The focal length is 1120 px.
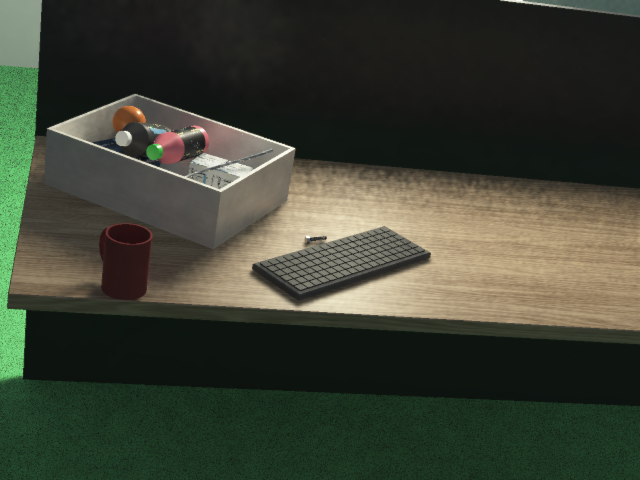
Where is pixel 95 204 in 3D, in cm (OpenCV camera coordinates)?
(-44.2, -7.0, 220.2)

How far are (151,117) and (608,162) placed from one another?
122.1cm

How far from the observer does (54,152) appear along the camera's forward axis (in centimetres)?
220.7

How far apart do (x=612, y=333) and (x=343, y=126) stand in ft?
3.095

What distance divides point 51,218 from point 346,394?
1259mm

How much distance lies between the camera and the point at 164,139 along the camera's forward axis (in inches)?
85.86

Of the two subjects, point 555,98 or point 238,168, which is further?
point 555,98

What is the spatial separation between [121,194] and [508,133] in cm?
110.5

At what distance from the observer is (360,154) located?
279.8cm

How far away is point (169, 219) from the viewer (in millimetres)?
2136

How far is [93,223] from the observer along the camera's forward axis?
2.129 meters

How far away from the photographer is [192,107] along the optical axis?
267.1 cm

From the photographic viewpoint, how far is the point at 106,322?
2.909 metres

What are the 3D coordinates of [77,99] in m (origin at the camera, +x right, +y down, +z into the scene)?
(-0.568, -0.329, 2.618)

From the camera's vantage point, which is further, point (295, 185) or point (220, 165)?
point (295, 185)

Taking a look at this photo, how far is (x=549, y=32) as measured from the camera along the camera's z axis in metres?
2.724

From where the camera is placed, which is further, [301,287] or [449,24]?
[449,24]
